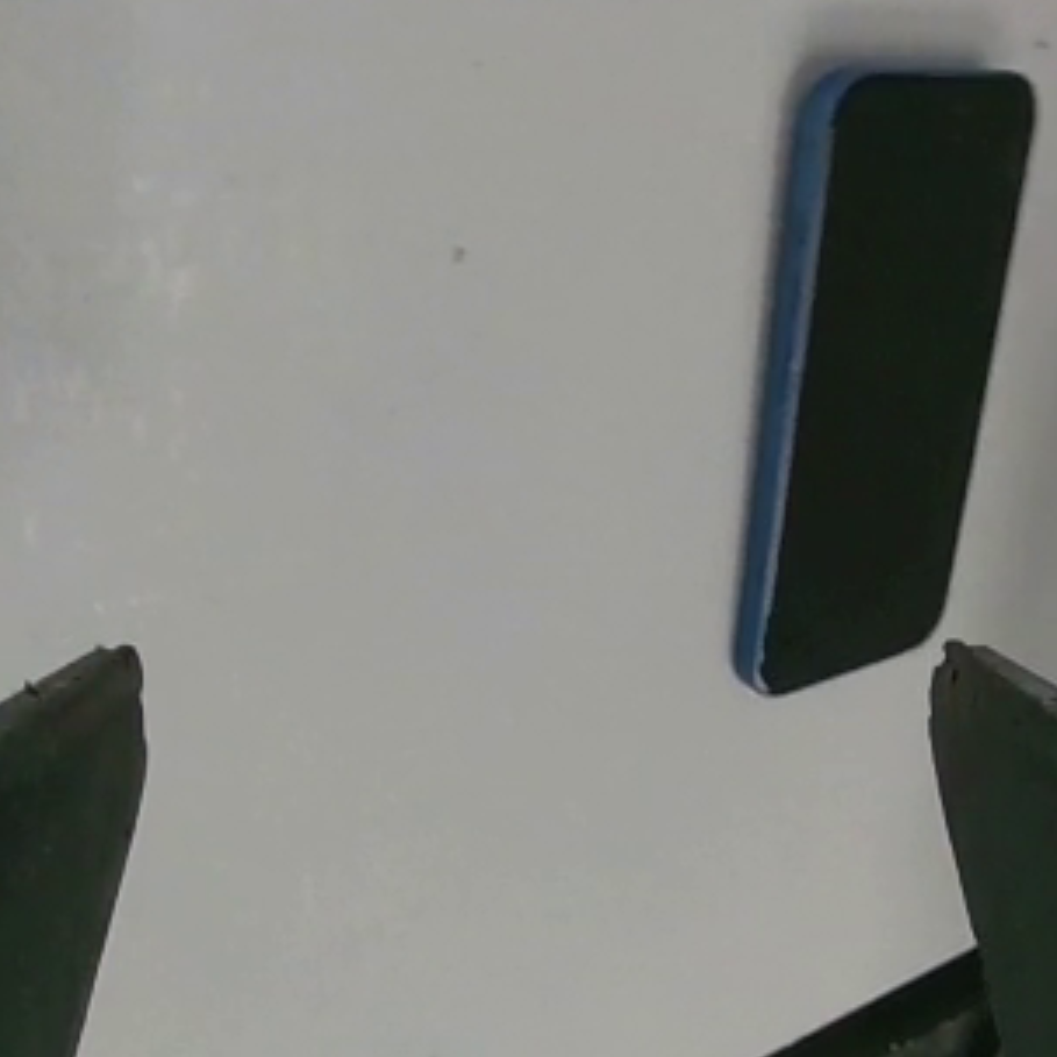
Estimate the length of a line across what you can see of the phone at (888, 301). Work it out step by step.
Actual size ~ 14.3 cm
Edge pixels: (835, 674), (921, 73)
Size in pixels = sqrt((921 - 835)**2 + (674 - 73)**2) = 607 px
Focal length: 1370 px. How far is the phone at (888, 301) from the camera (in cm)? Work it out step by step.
Depth = focal length * actual size / size in pixels = 1370 * 14.3 / 607 = 32.3 cm
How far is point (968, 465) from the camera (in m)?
0.34
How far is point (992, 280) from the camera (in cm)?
32.6
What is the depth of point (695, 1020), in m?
0.36
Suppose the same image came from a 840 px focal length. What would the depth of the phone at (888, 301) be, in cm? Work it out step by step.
Depth = focal length * actual size / size in pixels = 840 * 14.3 / 607 = 19.8 cm
